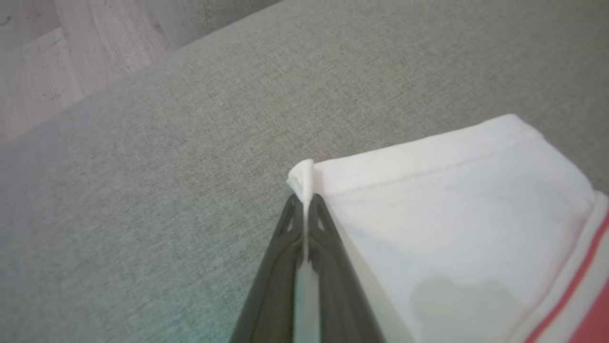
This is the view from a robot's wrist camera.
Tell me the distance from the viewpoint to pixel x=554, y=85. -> Estimated at 123mm.
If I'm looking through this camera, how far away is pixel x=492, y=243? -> Close to 98mm.
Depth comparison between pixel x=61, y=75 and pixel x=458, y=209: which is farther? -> pixel x=61, y=75
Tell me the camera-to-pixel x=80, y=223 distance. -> It's 110mm away.
